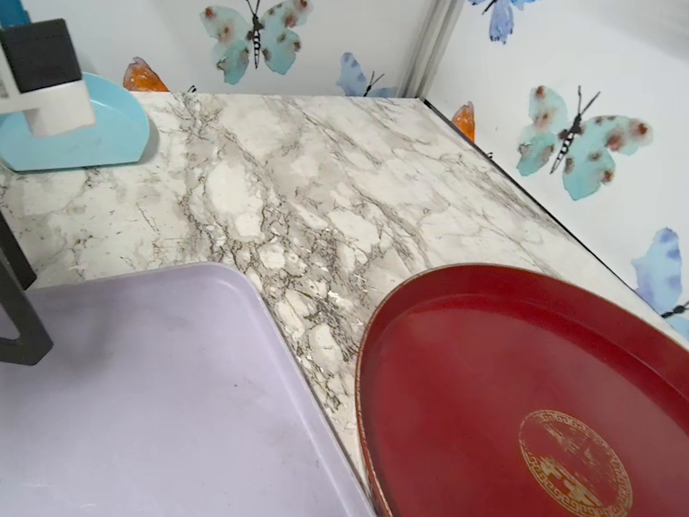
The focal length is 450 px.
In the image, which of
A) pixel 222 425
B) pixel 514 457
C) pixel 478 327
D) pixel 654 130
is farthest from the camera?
pixel 654 130

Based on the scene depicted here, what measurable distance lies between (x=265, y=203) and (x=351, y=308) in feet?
0.448

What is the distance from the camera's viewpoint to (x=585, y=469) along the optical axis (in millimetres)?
305

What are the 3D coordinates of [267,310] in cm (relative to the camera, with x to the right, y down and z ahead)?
(-5.6, 3.5, 31.2)

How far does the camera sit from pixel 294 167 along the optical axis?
48.2 centimetres

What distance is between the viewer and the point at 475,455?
11.27 inches

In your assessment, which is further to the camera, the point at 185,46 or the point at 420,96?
the point at 420,96

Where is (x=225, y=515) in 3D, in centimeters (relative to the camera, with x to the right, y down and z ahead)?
(-6.1, 12.3, 21.0)

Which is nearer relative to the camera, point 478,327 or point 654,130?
point 478,327

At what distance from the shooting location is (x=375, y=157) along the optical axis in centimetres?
55.3

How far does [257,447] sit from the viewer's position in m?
0.243

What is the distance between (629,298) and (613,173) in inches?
5.17

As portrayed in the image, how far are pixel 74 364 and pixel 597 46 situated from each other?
59.0cm

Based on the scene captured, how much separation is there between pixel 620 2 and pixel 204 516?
23.44 inches

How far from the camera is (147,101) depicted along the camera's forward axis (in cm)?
49.9

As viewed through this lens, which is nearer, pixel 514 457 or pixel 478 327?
pixel 514 457

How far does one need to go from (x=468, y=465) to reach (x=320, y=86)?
570 mm

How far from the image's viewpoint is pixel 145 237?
34.1cm

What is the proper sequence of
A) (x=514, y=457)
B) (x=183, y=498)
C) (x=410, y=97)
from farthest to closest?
(x=410, y=97) → (x=514, y=457) → (x=183, y=498)

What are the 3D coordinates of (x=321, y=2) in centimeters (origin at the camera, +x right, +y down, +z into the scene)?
(-3.8, -31.8, 63.4)

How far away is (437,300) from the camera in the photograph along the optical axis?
380 mm

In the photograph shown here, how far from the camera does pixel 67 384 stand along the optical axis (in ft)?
0.756

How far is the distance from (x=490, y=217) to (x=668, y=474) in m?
0.267
